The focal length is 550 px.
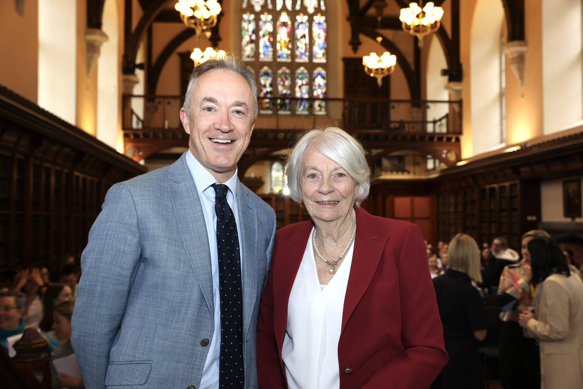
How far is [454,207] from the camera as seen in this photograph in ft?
51.7

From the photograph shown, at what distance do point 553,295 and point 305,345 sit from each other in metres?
2.30

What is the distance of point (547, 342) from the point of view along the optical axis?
11.8 feet

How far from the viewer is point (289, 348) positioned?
6.66ft

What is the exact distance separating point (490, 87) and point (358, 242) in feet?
47.5

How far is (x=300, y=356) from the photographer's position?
1963mm

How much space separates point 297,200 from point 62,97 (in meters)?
10.3

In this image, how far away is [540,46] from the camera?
1151 cm

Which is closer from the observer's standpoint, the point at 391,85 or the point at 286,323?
the point at 286,323

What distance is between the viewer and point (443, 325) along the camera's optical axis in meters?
3.94

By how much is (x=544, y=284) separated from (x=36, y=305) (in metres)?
4.12

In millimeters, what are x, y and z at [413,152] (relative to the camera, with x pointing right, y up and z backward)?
(4575, 1573, -20641)

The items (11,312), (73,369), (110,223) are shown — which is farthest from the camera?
(11,312)

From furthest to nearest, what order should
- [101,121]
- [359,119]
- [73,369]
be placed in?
[359,119]
[101,121]
[73,369]

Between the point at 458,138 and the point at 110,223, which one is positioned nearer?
the point at 110,223

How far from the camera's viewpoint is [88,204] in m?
11.2

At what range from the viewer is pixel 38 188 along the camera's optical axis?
27.4ft

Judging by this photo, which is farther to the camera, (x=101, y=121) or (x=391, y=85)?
(x=391, y=85)

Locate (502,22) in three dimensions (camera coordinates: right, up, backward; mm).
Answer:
(5626, 4601, -14727)

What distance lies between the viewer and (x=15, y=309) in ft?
13.0

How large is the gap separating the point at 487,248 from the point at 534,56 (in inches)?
172

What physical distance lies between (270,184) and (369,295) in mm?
20634

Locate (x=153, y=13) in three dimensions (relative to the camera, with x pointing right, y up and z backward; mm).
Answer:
(-3855, 5051, -15430)
